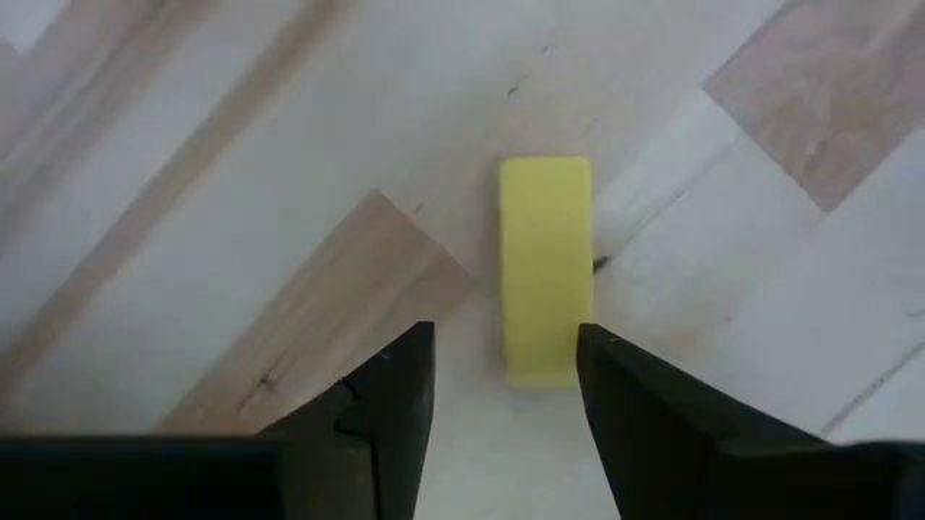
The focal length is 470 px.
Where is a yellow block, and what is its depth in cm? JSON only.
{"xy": [547, 259], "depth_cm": 11.0}
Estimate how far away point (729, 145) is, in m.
0.11
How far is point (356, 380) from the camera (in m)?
0.07
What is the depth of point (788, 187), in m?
0.11
